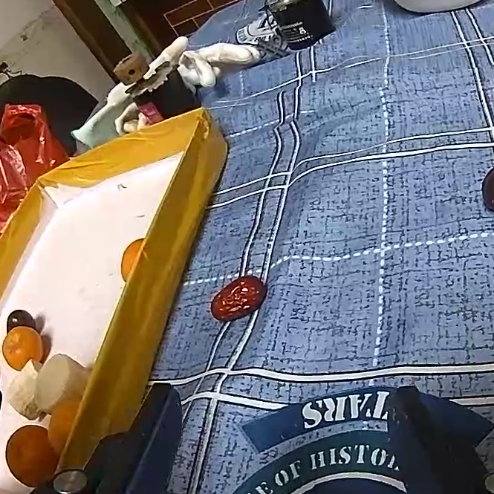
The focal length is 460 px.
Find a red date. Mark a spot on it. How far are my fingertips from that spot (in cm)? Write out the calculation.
Where the fingertips would meet: at (285, 401), depth ≈ 12.9 cm
Red date: at (241, 296), depth ≈ 23.8 cm
Ahead = object depth − fingertip depth = 23.8 − 12.9 = 10.9 cm
Right of the fingertips ≈ -2.2 cm
Down from the fingertips ≈ -2.5 cm
Straight-line distance = √(ahead² + right² + down²) = √(10.9² + (-2.2)² + (-2.5)²) = 11.4 cm
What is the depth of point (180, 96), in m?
0.438
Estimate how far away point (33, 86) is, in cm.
124.3
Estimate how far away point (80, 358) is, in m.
0.284
